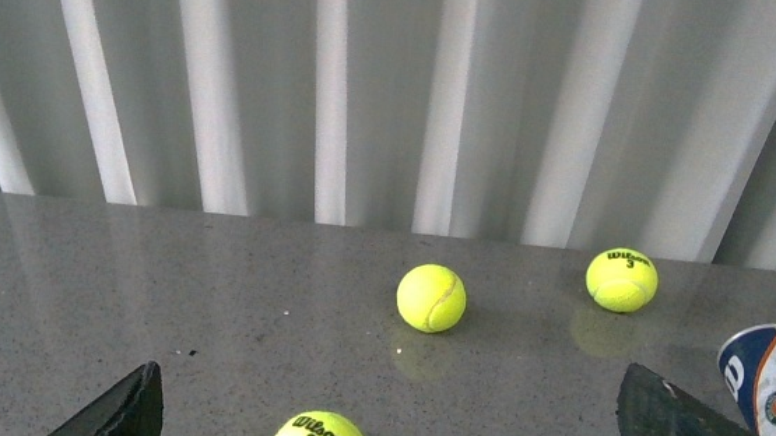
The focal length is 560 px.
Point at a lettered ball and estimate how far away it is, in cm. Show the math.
Pixel: (622, 278)
Opposite edges: (622, 248), (622, 312)
Size in pixels = 312 - 248 = 64 px
True size ≈ 6.9 cm
Depth = focal length · true size / size in pixels = 560 · 6.9 / 64 = 60.4 cm
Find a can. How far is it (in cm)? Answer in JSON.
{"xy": [750, 358], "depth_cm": 40.2}
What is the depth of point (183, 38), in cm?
65.0
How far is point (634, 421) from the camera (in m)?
0.095
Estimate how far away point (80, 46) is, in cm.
66.3
